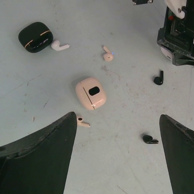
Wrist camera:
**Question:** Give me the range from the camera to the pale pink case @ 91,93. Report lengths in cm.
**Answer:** That's 29.2 centimetres.

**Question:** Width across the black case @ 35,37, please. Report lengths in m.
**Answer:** Something like 0.052 metres.

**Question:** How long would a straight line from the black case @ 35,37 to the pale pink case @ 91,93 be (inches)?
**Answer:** It's about 5.2 inches.

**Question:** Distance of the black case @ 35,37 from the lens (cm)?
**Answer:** Roughly 29.0 centimetres.

